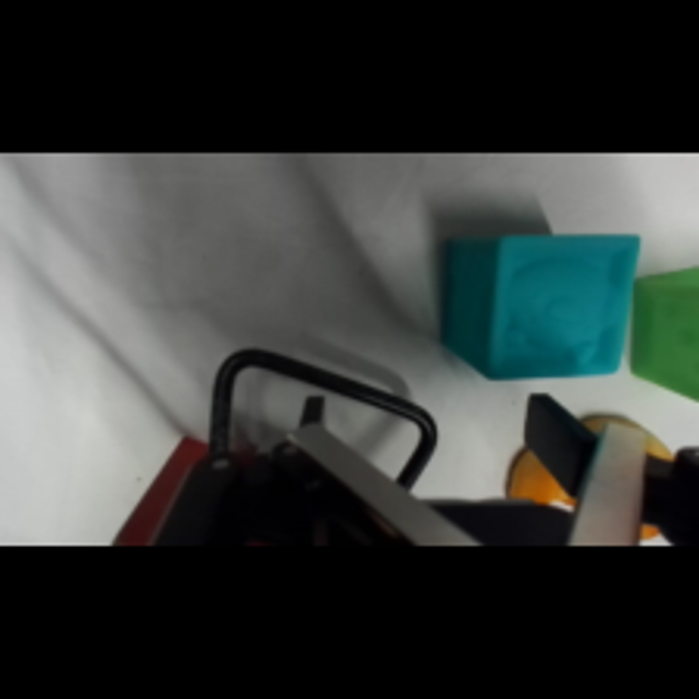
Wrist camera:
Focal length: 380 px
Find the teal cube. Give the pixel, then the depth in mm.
column 538, row 301, 146 mm
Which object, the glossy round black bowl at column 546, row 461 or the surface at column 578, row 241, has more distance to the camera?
The camera can't see the glossy round black bowl from here.
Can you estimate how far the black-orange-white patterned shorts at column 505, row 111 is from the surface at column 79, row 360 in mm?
I don't see the black-orange-white patterned shorts anywhere in the frame.
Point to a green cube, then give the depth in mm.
column 669, row 319, 186 mm
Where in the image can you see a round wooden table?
I can't find the round wooden table in this picture.
